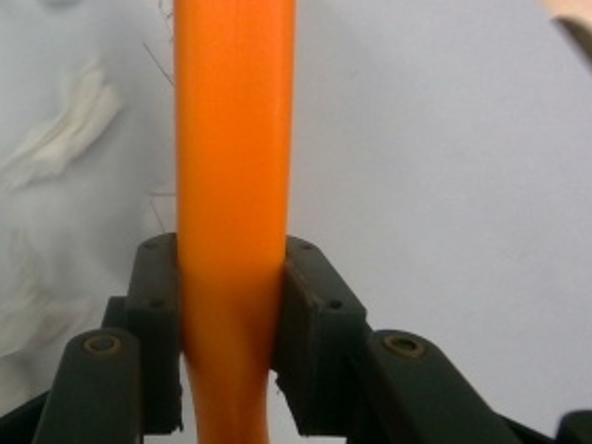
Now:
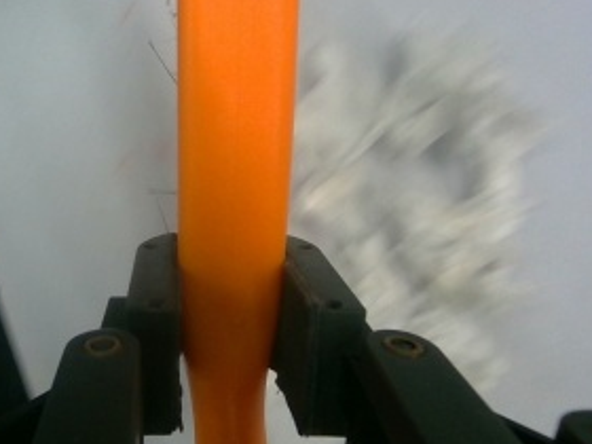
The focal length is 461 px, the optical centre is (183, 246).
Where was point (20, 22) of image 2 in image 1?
out of view
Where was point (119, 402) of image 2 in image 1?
on the gripper
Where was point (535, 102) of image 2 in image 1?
[50, 88]
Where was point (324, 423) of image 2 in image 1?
on the gripper
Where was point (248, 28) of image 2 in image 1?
moved
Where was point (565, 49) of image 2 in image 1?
[72, 28]
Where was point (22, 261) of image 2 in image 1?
out of view
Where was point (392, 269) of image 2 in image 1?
out of view
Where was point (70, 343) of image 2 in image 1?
on the gripper
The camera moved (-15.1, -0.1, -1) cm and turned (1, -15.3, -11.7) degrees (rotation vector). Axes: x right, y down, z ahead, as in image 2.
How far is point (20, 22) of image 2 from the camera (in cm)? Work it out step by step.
Match in image 1: out of view, so can't triangulate
Depth by eye ≈ 25.6 cm
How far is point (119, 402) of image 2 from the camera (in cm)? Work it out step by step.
Match in image 1: it moves with the camera, so can't triangulate
Depth by eye ≈ 5.9 cm
